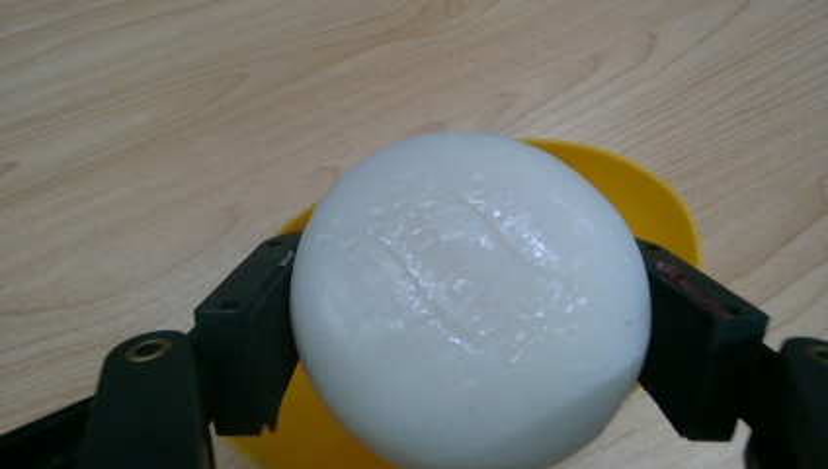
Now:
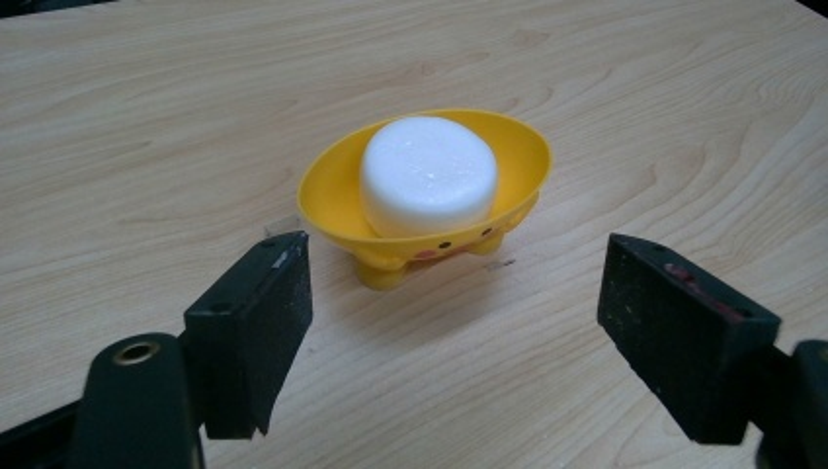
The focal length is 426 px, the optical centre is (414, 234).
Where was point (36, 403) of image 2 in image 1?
out of view
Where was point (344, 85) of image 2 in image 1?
[322, 40]
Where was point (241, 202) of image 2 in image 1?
[160, 273]
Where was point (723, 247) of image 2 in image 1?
out of view
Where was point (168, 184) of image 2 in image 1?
[47, 243]
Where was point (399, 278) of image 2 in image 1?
hidden
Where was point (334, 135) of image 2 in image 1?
[307, 140]
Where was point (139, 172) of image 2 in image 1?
[0, 222]
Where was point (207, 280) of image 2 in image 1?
hidden
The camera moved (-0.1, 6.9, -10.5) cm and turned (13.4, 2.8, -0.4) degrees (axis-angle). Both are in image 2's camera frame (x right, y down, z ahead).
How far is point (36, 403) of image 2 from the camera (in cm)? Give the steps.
In image 1: out of view, so can't triangulate
Estimated depth ≈ 18.3 cm
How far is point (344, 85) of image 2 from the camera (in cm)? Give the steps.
In image 1: (322, 40)
Lens distortion: small
Without the rotation = (322, 40) rotated by (-13.4, -2.8, 0.4) degrees = (308, 148)
Shift in y = 148 − 85 = 63 px
Pixels from centre = 148 − 234 = -86 px
Depth = (focal length × move down − pixels from centre × move ahead) ÷ shift = (426 × 6.9 − (-86) × (-10.5)) ÷ 63 = (2939.4 − 903) ÷ 63 = 2036.4 ÷ 63 = 32.3 cm
